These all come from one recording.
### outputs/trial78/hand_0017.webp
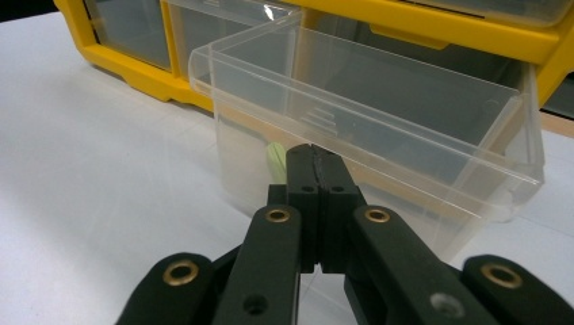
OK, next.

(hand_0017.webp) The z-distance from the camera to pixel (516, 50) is 0.128 m.
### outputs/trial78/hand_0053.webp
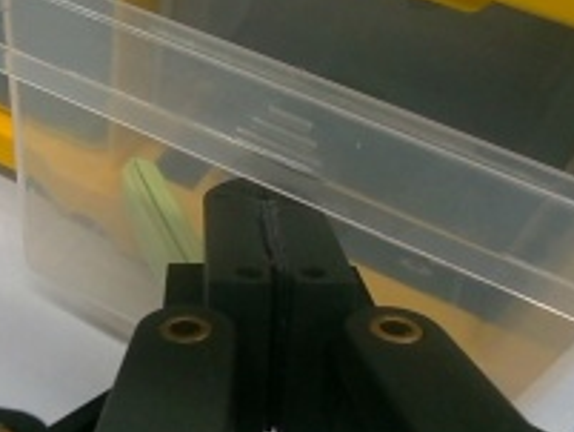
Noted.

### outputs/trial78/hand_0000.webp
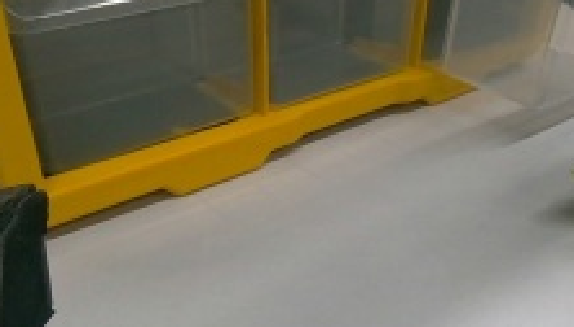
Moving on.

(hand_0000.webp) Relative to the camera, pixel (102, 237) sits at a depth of 0.245 m.
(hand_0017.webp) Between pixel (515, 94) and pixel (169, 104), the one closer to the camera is pixel (515, 94).
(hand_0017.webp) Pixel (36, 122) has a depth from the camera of 0.239 m.
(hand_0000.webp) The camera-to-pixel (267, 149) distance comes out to 0.300 m.
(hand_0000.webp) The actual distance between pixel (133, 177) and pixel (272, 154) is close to 0.092 m.
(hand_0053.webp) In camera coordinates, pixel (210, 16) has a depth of 0.156 m.
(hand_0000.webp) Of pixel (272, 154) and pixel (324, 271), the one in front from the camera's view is pixel (324, 271).
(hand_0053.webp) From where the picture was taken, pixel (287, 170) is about 0.087 m away.
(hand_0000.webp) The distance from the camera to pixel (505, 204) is 0.277 m.
